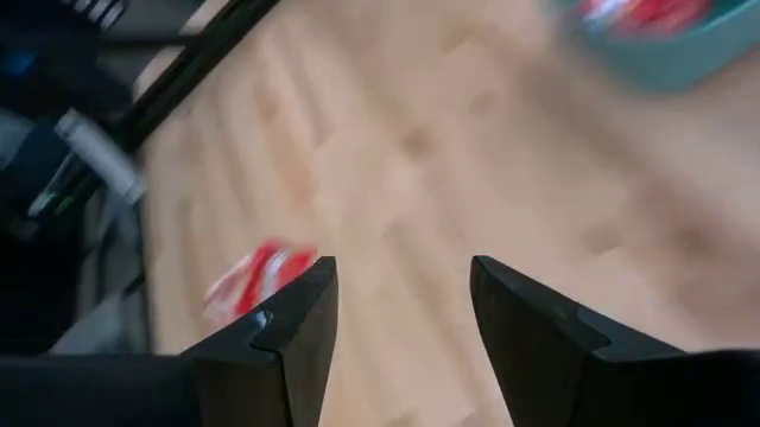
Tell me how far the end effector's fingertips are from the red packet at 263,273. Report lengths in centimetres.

Approx. 30.8 cm.

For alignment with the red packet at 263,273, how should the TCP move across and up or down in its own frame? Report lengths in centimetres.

Left by 12.7 cm, down by 13.8 cm.

